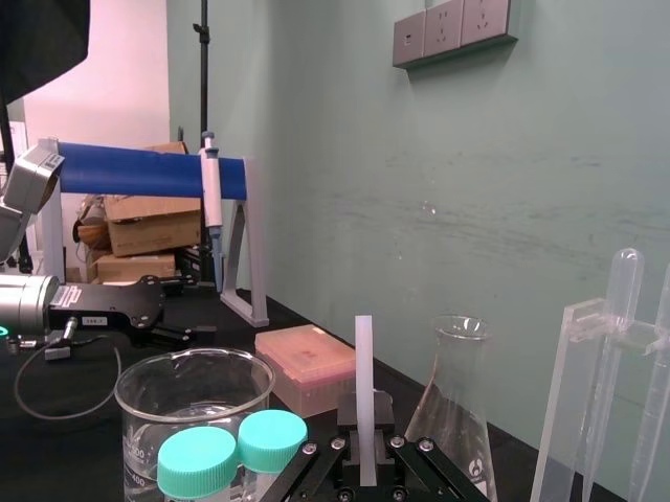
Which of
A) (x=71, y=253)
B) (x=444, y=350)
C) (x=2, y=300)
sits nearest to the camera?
(x=444, y=350)

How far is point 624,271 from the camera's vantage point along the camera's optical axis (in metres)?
0.205

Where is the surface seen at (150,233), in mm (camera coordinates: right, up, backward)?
(-832, 105, -1807)

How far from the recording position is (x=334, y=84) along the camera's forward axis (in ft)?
3.550

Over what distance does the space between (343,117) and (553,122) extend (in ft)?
1.831

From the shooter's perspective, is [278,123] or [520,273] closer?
[520,273]

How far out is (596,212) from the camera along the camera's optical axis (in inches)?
23.06

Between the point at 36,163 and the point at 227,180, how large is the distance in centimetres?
36.2

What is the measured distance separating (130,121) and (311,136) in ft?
5.778

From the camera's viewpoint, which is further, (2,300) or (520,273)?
(520,273)

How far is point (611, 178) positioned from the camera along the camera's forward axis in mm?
567

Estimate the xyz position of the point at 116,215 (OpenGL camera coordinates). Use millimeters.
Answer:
(-927, 174, -1707)

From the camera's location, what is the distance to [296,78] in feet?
4.058

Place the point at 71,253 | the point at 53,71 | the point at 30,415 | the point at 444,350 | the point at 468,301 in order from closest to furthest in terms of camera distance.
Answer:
1. the point at 444,350
2. the point at 30,415
3. the point at 468,301
4. the point at 53,71
5. the point at 71,253

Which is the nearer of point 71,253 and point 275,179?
point 275,179

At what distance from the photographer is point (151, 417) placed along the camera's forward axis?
0.212m

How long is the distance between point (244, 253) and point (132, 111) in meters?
1.434

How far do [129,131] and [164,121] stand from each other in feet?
0.714

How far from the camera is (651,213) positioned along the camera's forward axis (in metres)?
0.532

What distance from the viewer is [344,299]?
1.112 meters

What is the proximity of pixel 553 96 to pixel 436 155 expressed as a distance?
240 millimetres

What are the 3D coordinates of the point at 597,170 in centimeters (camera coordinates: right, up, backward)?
(36.7, 12.3, -58.1)

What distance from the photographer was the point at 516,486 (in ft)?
1.165
